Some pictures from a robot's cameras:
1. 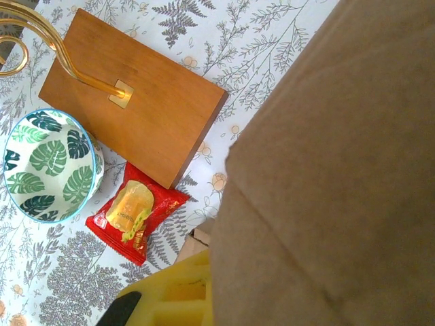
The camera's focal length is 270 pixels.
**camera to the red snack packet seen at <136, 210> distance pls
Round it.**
roughly 29 centimetres

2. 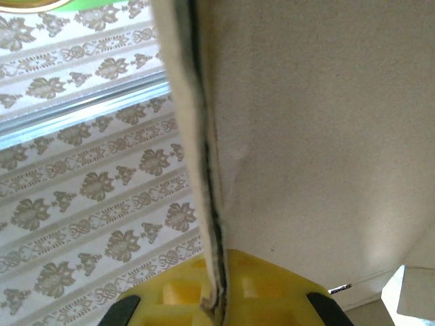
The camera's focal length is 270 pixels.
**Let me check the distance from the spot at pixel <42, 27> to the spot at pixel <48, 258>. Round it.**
roughly 42 centimetres

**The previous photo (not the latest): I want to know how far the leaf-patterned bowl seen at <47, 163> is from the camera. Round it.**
roughly 32 centimetres

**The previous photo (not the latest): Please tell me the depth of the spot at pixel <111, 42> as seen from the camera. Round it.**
roughly 30 centimetres

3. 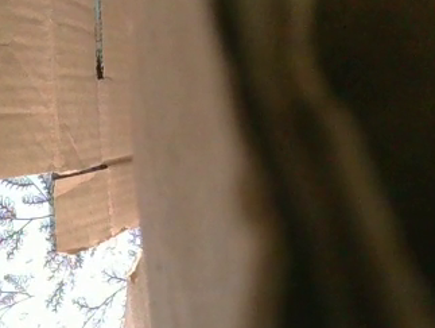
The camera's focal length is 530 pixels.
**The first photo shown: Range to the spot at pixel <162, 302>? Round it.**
roughly 6 centimetres

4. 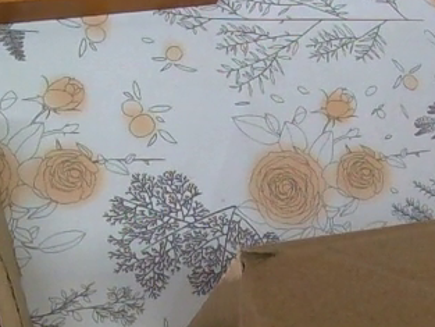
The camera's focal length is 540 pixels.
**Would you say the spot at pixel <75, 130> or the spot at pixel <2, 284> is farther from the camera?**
the spot at pixel <75, 130>

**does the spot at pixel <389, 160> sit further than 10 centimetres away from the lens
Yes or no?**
yes

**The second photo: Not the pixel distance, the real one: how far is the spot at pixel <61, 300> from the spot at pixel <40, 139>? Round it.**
roughly 34 centimetres

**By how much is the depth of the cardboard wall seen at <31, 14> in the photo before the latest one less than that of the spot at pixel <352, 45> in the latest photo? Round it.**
5 centimetres

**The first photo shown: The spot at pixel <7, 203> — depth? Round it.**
roughly 37 centimetres

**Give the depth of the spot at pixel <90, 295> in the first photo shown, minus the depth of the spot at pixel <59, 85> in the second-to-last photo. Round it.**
6 centimetres

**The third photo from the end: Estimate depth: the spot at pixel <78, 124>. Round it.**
roughly 61 centimetres

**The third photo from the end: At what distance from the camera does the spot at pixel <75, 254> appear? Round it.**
roughly 53 centimetres

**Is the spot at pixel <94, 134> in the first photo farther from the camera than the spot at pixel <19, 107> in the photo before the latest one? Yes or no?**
yes

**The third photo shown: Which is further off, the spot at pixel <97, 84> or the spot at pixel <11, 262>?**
the spot at pixel <97, 84>

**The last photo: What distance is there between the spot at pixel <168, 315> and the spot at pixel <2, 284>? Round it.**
roughly 8 centimetres

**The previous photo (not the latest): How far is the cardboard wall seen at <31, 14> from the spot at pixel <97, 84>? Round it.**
roughly 6 centimetres

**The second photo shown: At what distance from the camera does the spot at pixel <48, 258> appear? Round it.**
roughly 52 centimetres

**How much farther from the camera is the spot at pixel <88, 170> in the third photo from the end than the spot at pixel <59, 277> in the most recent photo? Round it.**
34 centimetres

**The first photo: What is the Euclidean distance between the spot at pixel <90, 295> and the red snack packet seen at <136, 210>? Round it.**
roughly 14 centimetres

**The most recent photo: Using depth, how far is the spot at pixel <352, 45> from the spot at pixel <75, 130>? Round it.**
roughly 16 centimetres

